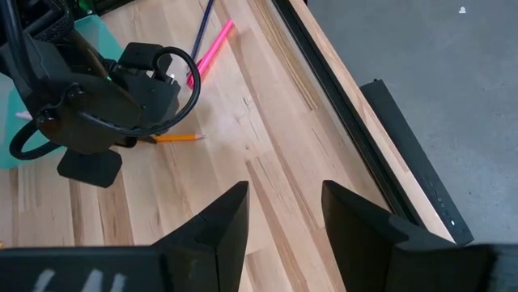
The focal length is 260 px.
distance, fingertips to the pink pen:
38.0 centimeters.
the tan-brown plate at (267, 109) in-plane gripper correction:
Can't see any tan-brown plate.
